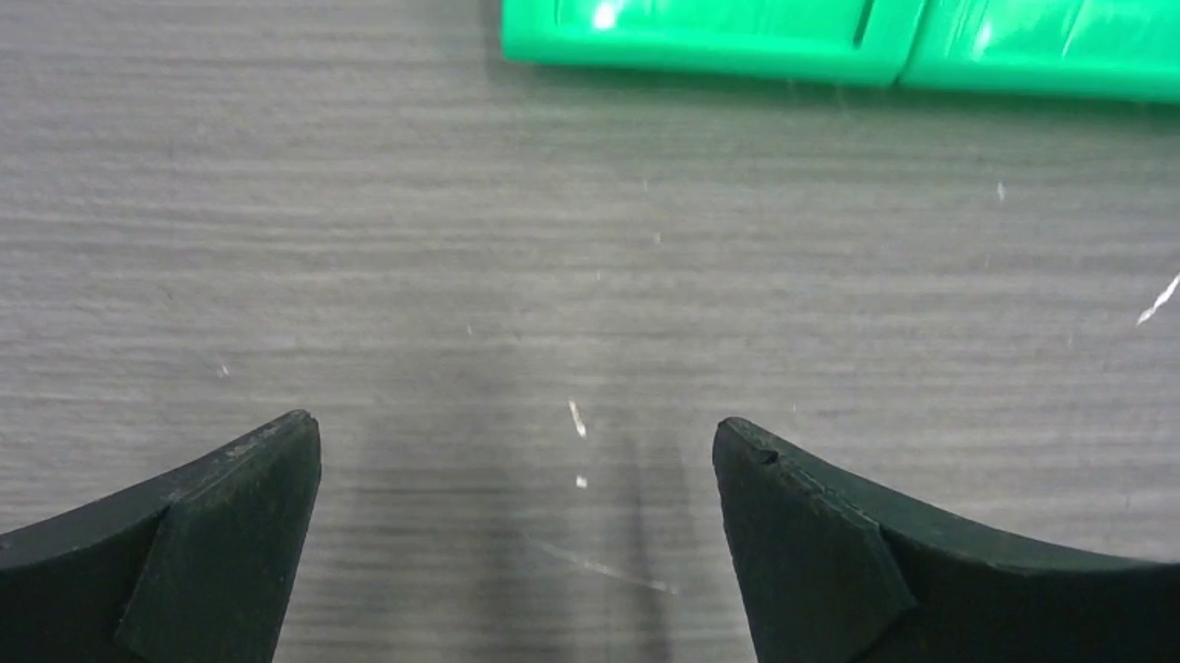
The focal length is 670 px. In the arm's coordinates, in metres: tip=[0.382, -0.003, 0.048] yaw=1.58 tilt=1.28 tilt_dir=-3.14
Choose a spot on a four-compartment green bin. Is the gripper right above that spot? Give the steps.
Four-compartment green bin: at (1037, 36)
Spot straight below the gripper: (516, 467)
Gap right in the picture: about 0.149 m
Gap up in the picture: about 0.116 m
Picture right, in the arm's axes = (cos(yaw), sin(yaw)) = (cos(1.58), sin(1.58)) = (-0.009, 1.000)
Picture up, in the arm's axes = (-sin(yaw), cos(yaw)) = (-1.000, -0.009)
Move = gap right * picture right + gap up * picture up = 0.149 * (-0.009, 1.000) + 0.116 * (-1.000, -0.009) = (-0.117, 0.148) m
Target = tip + move = (0.382, -0.003) + (-0.117, 0.148) = (0.265, 0.145) m
Length of the move = sqrt((-0.117)^2 + 0.148^2) = 0.189 m
Lined up (within 0.02 m)? 0.189 >= 0.02, so no
